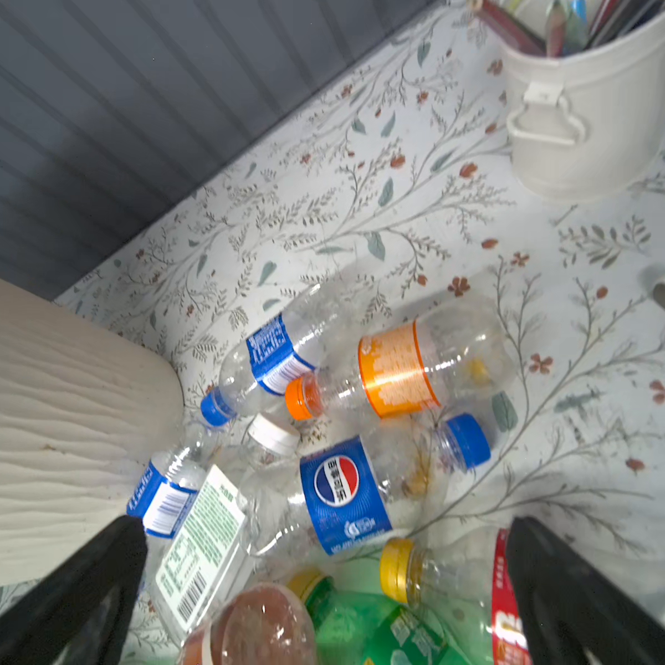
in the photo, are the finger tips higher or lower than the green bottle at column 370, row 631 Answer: Higher.
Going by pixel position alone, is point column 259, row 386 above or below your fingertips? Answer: Above.
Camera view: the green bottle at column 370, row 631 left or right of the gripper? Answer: Right.
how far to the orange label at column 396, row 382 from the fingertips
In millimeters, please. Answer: 146 millimeters.
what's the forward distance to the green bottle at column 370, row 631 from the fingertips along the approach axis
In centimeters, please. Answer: 4.8 centimeters.
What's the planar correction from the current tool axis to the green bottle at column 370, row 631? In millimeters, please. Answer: Right by 25 millimeters and down by 143 millimeters.
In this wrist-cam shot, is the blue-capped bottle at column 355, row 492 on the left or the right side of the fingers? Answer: Right.
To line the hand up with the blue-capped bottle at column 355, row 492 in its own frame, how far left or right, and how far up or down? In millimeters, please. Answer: Right by 18 millimeters and down by 90 millimeters.
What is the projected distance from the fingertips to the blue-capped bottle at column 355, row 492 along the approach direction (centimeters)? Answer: 8.8 centimeters.
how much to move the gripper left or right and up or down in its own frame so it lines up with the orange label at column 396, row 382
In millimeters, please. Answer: Right by 45 millimeters and down by 47 millimeters.
